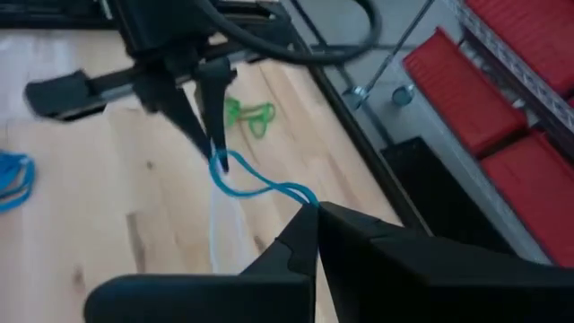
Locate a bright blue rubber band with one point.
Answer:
[260, 187]

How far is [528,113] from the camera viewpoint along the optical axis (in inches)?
41.69

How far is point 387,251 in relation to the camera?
0.180 feet

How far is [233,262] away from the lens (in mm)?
339

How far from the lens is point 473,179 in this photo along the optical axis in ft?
3.722

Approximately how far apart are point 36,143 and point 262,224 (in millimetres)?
287

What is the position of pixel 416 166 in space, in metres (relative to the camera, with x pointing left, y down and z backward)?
(-0.334, 0.008, -0.753)

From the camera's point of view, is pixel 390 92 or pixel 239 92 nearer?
pixel 239 92

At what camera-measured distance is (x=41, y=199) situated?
1.020ft

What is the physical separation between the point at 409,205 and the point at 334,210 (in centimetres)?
39.8

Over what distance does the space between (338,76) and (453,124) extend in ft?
2.729

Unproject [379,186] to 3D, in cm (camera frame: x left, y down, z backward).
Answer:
(-15.0, 3.7, -47.6)

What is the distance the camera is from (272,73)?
1.786ft

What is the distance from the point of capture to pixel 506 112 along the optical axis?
1.091 metres

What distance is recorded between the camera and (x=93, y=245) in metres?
0.304

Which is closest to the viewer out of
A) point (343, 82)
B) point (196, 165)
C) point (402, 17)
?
point (196, 165)

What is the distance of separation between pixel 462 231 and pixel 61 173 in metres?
0.774

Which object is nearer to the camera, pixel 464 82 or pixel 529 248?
pixel 529 248
